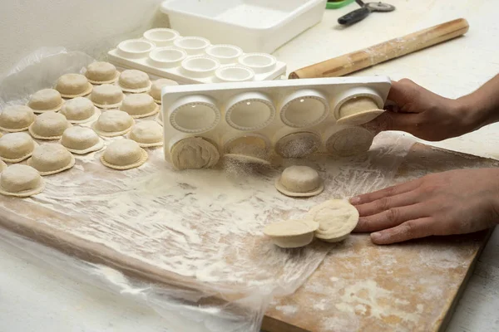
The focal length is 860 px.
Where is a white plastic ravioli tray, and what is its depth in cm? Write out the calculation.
Pixel: (262, 109)
Endpoints: (162, 119), (387, 95)
Apparent span = sqrt((387 - 162)^2 + (119 - 95)^2) = 226 px
Physical span: about 30.0 cm
Distance = focal length * physical span / apparent span = 860 * 30.0 / 226 = 114.2 cm
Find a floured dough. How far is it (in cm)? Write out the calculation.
Pixel: (291, 232)
Endpoints: (264, 233), (318, 227)
Apparent span = sqrt((318 - 264)^2 + (233 - 227)^2) = 54 px
Physical span: about 6.4 cm
Distance = focal length * physical span / apparent span = 860 * 6.4 / 54 = 101.9 cm
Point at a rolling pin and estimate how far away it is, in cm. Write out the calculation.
Pixel: (384, 51)
Endpoints: (291, 78), (467, 25)
Apparent span = sqrt((467 - 291)^2 + (78 - 25)^2) = 184 px
Physical span: about 32.6 cm
Distance = focal length * physical span / apparent span = 860 * 32.6 / 184 = 152.4 cm
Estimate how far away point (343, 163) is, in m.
1.193
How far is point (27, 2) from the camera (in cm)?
131.5
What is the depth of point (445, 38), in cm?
161.3
